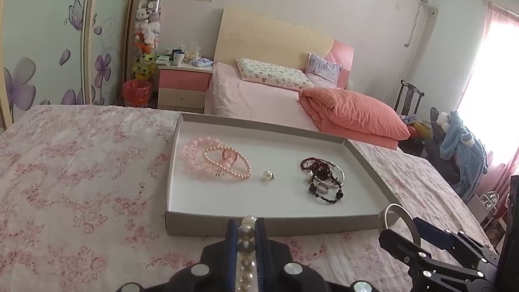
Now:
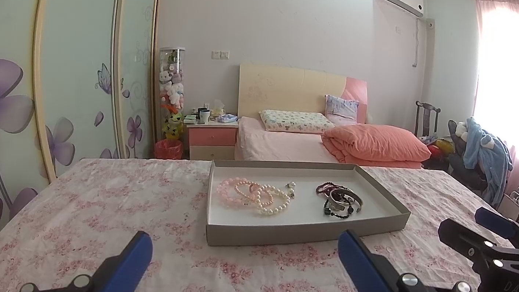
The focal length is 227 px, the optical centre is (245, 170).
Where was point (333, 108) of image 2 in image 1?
[315, 67]
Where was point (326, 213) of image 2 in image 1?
[311, 193]
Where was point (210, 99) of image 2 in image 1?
[186, 41]
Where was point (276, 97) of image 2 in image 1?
[256, 47]
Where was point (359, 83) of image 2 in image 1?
[345, 48]
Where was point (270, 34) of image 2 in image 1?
out of view
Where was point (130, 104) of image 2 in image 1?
[101, 41]
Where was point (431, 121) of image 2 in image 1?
[412, 102]
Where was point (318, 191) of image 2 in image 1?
[302, 166]
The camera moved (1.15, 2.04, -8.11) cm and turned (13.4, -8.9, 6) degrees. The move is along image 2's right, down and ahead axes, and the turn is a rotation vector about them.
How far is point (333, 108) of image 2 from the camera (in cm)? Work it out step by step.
Same point in image 1: (315, 67)
Lens distortion: too large to triangulate
Depth ~ 219.0 cm
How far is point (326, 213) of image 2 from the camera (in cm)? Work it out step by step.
Same point in image 1: (311, 193)
Lens distortion: small
With the camera's turn undone = (311, 193) rotated by (-13.4, 8.9, -6) degrees = (361, 242)
Shift in x = 361 - 326 = 35 px
Pixels from centre = 361 - 245 = 116 px
Depth = (focal length * move right - pixels from centre * move ahead) / shift = (227 * 1.15 - 116 * (-8.11)) / 35 = (261.05 - (-940.76)) / 35 = 1201.81 / 35 = 34.3 cm
